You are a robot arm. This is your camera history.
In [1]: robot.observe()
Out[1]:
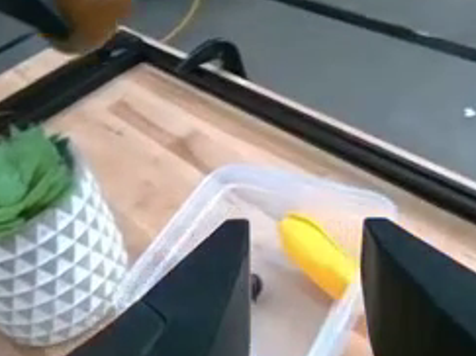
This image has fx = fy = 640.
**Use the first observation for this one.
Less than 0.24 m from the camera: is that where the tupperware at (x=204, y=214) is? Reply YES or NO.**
NO

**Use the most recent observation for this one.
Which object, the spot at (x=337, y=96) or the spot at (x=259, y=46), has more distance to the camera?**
the spot at (x=259, y=46)

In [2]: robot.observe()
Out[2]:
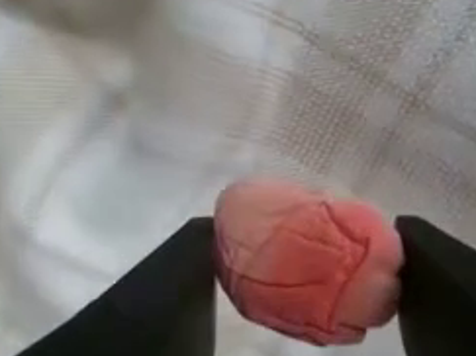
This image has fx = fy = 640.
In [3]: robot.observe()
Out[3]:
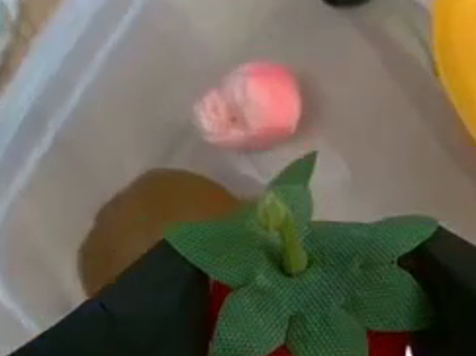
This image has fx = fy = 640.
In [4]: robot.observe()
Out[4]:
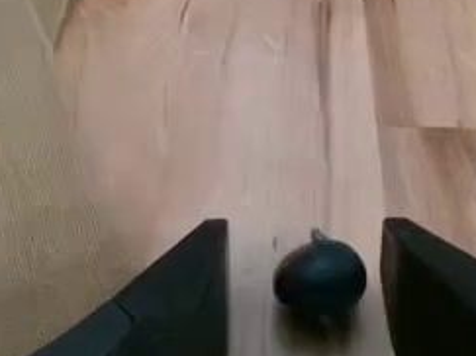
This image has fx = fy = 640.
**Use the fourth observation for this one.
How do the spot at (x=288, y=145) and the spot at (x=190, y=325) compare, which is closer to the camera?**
the spot at (x=190, y=325)

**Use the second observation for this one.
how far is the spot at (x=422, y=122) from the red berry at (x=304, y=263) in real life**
0.06 m

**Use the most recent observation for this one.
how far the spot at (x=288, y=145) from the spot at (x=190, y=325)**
0.07 m

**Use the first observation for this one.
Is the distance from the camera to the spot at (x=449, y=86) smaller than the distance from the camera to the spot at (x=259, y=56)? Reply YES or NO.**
YES

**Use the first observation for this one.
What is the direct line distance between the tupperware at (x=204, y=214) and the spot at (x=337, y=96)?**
1.73 m

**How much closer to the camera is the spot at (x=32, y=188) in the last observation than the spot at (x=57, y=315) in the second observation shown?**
0.04 m

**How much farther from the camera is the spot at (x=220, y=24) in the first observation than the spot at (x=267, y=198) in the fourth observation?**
2.68 m

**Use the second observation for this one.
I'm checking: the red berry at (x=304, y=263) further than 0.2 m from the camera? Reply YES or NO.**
NO

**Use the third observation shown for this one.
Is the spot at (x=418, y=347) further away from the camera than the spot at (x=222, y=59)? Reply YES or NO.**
NO

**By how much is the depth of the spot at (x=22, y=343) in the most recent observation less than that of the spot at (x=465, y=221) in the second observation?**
0.04 m

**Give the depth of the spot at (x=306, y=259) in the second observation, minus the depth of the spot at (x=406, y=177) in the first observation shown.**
-0.48 m

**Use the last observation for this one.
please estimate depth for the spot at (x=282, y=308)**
0.11 m

